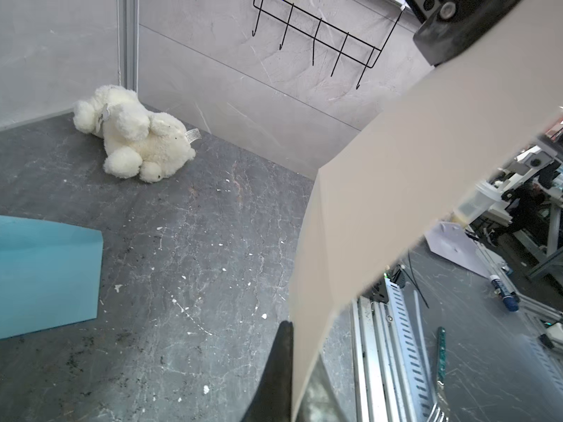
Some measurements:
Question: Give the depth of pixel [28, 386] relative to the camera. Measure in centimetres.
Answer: about 24.4 centimetres

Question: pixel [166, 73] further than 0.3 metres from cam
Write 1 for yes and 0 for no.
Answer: 1

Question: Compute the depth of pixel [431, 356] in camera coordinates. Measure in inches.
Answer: about 16.5 inches

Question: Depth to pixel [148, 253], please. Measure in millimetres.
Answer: about 379 millimetres

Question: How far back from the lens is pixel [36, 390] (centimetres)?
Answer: about 24.4 centimetres

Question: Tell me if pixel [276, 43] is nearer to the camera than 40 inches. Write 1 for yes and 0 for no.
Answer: 1

